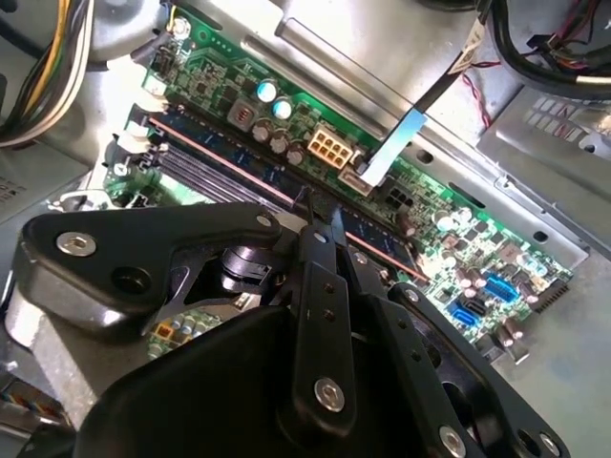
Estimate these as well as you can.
Q: Could you tell me how far apart the point at (315, 156) and the point at (419, 293) really are in inches?
A: 3.3 in
Q: Compute the depth of the point at (419, 293) in camera coordinates. Use inches.
A: 4.8 in
Q: Camera distance of the point at (435, 326) in inches?
A: 4.2 in
Q: Range to the point at (228, 144) in inches?
A: 6.2 in
Q: How far does the point at (493, 48) lie from the point of view of this shot in inches?
A: 6.0 in
